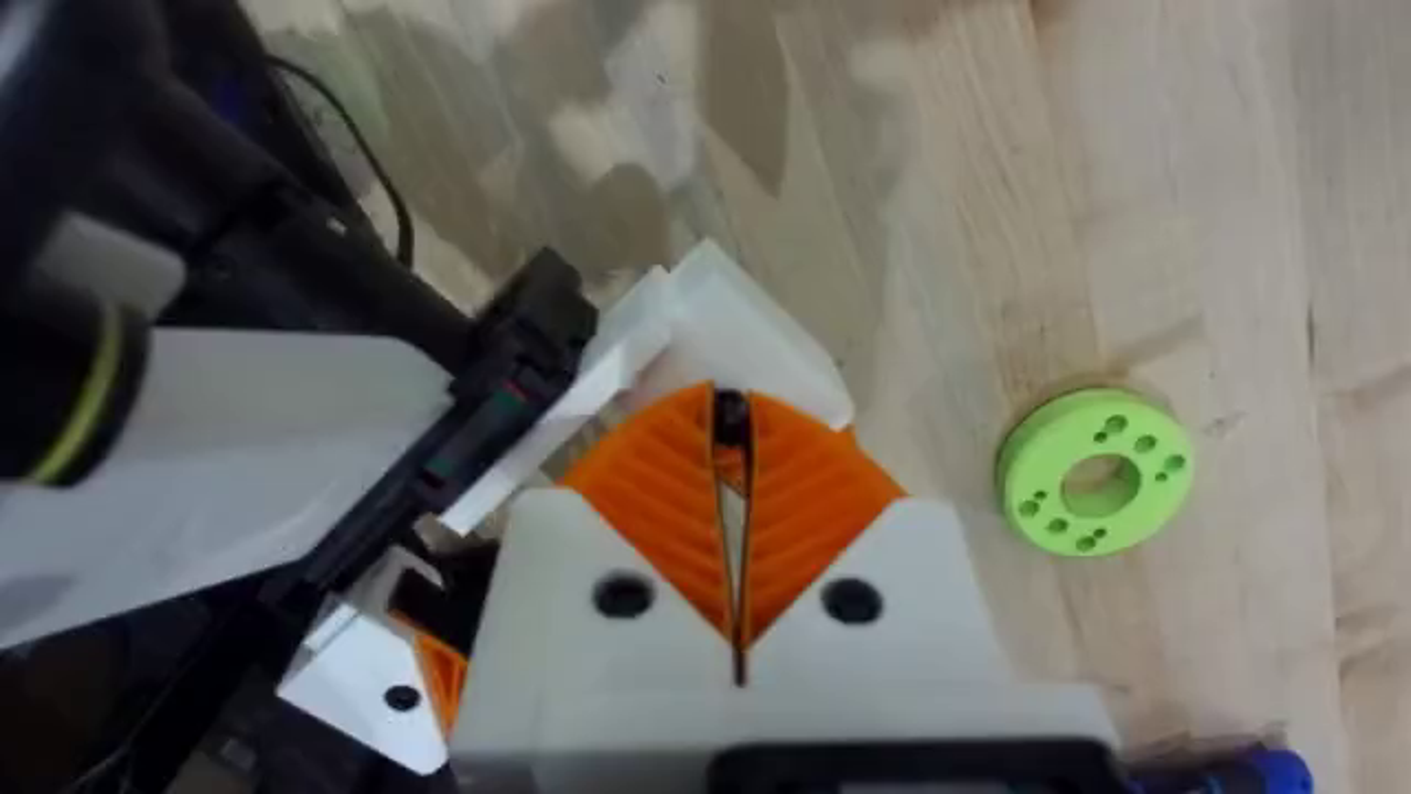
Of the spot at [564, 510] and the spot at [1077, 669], the spot at [1077, 669] is lower.
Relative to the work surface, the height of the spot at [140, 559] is 0.24 metres.
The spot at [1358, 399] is 0.00 metres above the work surface.
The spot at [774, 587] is 0.25 metres above the work surface.
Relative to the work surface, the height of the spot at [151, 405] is 0.24 metres.
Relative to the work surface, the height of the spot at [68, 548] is 0.25 metres.
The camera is 0.35 metres above the work surface.
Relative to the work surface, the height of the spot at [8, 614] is 0.25 metres.
